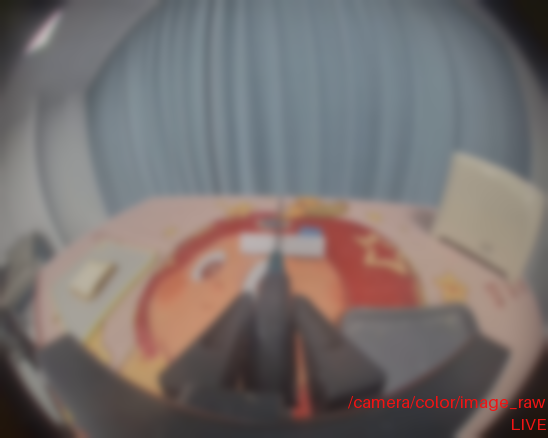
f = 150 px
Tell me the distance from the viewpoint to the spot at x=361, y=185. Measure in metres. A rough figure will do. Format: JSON {"answer_m": 0.78}
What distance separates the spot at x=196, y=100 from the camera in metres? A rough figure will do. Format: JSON {"answer_m": 0.74}
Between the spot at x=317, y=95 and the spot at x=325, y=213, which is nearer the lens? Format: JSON {"answer": "spot at x=325, y=213"}
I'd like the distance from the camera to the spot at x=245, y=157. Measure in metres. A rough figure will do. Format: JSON {"answer_m": 0.86}
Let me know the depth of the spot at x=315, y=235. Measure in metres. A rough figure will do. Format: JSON {"answer_m": 0.23}
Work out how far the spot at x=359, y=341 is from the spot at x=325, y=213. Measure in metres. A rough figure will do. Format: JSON {"answer_m": 0.25}
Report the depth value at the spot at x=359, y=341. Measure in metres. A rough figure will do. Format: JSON {"answer_m": 0.09}
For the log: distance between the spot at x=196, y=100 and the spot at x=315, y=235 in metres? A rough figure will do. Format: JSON {"answer_m": 1.10}
